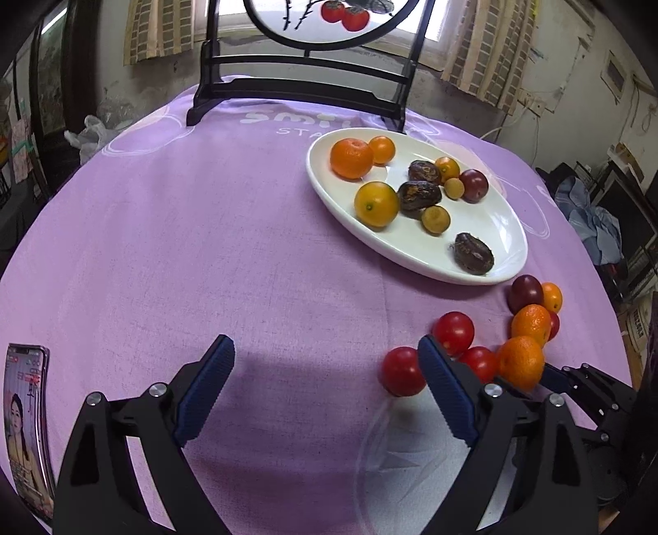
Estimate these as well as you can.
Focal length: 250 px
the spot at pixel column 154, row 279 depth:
6 inches
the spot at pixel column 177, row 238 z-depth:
7 inches
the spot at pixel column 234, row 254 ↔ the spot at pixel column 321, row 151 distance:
6 inches
